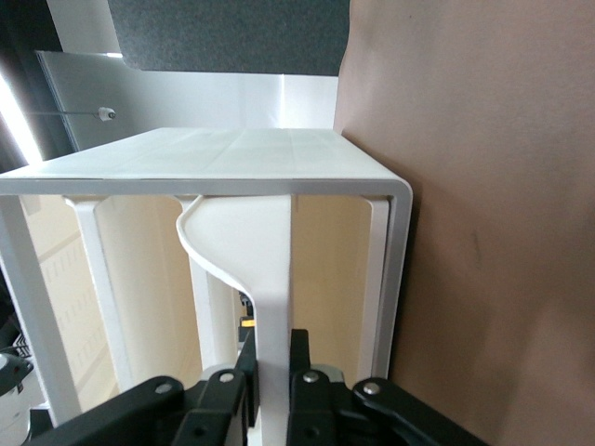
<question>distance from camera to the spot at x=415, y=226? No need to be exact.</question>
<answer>0.26 metres</answer>
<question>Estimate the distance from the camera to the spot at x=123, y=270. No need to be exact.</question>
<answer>0.27 metres</answer>
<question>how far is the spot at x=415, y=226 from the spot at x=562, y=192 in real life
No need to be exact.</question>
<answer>0.14 metres</answer>
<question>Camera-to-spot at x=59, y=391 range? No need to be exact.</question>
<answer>0.30 metres</answer>
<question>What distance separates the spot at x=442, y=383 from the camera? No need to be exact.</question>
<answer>0.21 metres</answer>
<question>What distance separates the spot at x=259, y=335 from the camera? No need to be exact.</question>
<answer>0.13 metres</answer>
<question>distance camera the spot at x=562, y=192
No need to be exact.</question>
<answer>0.12 metres</answer>
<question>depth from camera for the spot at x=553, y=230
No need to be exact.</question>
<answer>0.13 metres</answer>
